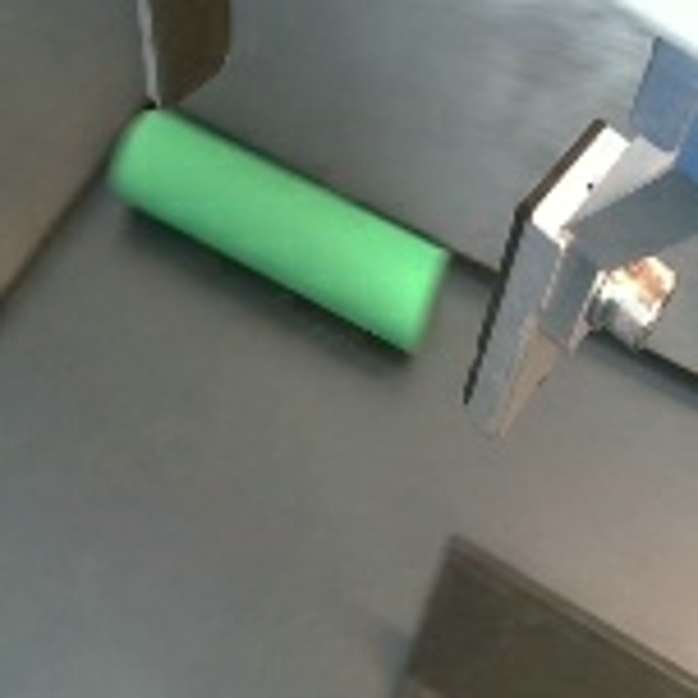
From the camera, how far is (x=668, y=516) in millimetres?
302

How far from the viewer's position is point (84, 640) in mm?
248

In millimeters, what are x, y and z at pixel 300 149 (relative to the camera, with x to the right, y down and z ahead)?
(-24, -74, 354)

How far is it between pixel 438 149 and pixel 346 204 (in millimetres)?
51

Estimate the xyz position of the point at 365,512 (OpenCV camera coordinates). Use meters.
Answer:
(0.006, 0.048, 0.286)

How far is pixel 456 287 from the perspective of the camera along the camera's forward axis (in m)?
0.346

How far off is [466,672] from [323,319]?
13.3cm

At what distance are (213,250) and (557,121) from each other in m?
0.163

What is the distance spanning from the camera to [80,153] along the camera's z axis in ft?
1.111

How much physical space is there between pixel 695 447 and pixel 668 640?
71mm

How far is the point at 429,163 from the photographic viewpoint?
1.124ft

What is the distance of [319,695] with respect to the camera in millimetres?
250

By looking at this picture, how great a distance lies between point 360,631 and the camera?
0.263m

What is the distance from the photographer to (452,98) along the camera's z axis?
340 millimetres

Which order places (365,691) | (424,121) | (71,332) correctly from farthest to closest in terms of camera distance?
(424,121)
(71,332)
(365,691)

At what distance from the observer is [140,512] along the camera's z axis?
10.75 inches

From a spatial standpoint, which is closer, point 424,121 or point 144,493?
point 144,493

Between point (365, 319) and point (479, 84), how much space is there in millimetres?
102

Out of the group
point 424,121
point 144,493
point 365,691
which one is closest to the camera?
point 365,691

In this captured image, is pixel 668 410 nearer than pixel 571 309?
No

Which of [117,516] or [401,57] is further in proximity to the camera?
[401,57]

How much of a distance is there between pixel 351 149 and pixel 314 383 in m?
0.093

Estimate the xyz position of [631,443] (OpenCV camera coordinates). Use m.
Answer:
(0.119, 0.030, 0.316)
